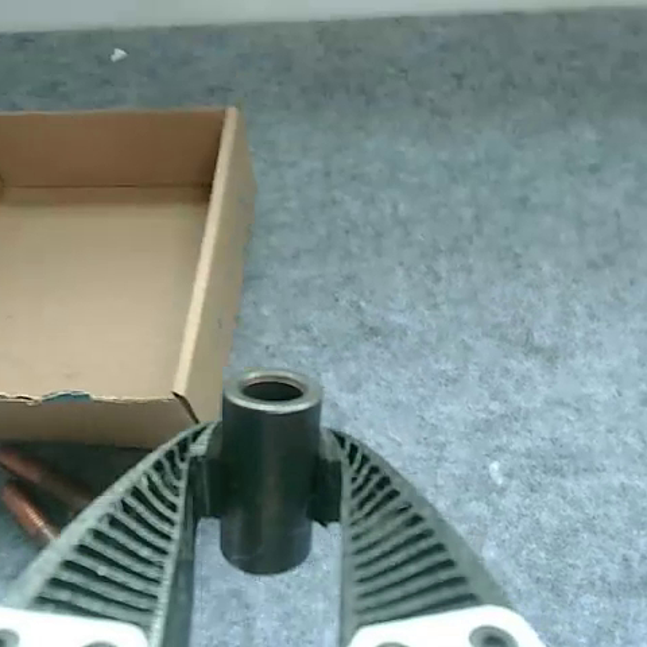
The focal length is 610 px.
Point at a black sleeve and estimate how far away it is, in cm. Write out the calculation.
Pixel: (270, 512)
Endpoints: (264, 574), (274, 370)
Size in pixels = √((274 − 264)² + (574 − 370)²) = 204 px
Physical size ≈ 3.9 cm
Distance from the camera = focal length × physical size / size in pixels = 610 × 3.9 / 204 = 11.7 cm
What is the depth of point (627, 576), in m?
0.215
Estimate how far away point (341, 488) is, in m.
0.106
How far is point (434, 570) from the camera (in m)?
0.087
